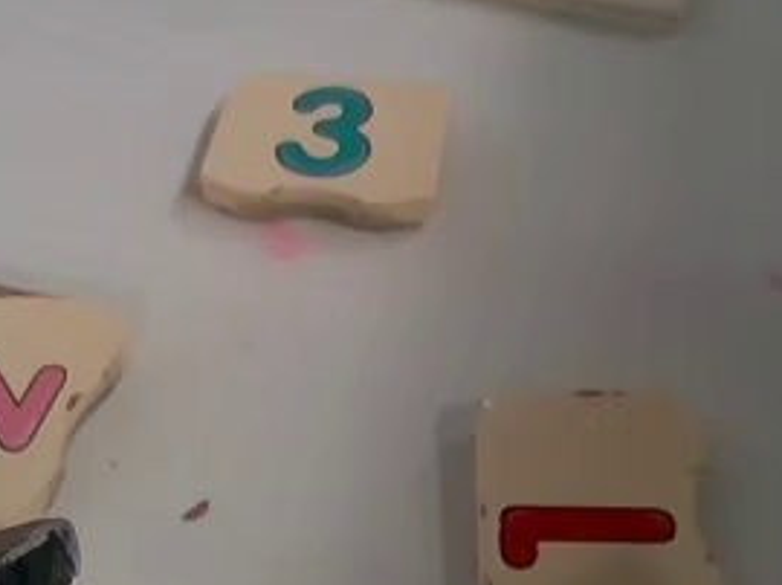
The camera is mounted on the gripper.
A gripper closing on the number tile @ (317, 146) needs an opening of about 3.5 centimeters.
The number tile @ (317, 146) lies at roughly 17.4 centimeters from the camera.
